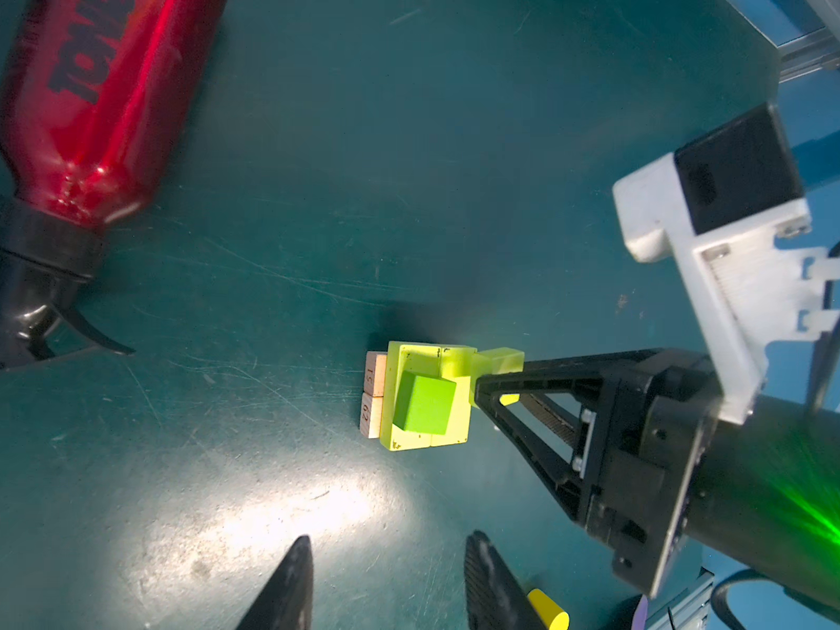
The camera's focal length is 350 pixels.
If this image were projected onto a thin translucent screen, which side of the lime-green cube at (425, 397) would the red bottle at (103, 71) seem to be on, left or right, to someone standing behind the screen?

right

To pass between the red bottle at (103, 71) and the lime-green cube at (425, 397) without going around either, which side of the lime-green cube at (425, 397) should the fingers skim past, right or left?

left

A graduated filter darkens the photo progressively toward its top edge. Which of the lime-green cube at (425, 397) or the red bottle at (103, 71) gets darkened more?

the red bottle

